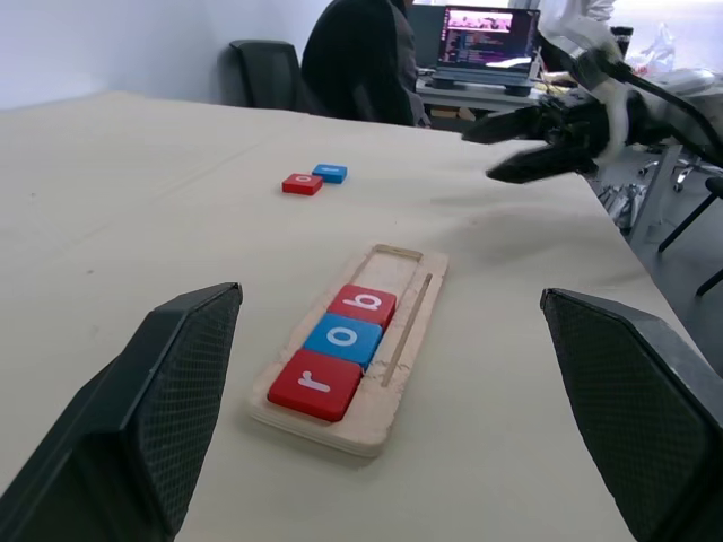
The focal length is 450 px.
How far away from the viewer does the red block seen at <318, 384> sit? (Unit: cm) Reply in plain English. The depth is 18.0 cm.
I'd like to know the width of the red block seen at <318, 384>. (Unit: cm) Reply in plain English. The red block seen at <318, 384>: about 3.1 cm.
